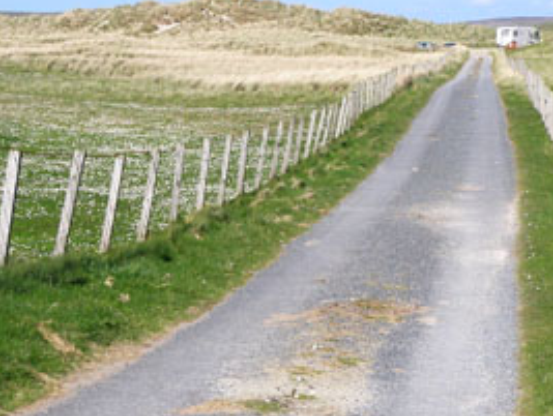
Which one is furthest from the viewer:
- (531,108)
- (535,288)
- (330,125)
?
(531,108)

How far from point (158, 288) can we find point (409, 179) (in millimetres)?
20780

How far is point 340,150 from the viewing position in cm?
4932

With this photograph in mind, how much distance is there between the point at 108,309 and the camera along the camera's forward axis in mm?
17728

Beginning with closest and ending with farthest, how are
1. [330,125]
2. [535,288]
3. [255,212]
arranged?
[535,288]
[255,212]
[330,125]

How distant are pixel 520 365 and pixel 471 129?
44152 mm

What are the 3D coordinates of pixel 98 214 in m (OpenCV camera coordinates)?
(-4.63, 0.16, 31.55)

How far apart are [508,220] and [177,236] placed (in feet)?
30.9

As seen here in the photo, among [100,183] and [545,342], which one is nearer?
[545,342]

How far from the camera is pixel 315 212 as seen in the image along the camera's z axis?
1245 inches

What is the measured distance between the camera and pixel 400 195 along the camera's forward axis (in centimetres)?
3512

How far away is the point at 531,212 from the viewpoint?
102 ft

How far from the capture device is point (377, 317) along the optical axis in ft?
60.9

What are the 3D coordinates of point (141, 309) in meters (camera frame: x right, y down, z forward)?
(-2.06, 1.56, 18.49)

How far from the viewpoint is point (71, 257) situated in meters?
20.1

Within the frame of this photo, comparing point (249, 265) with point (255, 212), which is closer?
point (249, 265)

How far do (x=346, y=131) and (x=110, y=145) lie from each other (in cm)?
1282

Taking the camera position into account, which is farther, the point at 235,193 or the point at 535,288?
the point at 235,193

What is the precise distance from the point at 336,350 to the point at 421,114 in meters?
54.2

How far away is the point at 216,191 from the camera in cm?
3450

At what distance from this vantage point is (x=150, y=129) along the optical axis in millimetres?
60063

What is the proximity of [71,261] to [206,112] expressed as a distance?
53.5 meters

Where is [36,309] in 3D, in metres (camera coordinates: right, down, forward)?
(-3.29, 1.40, 16.70)
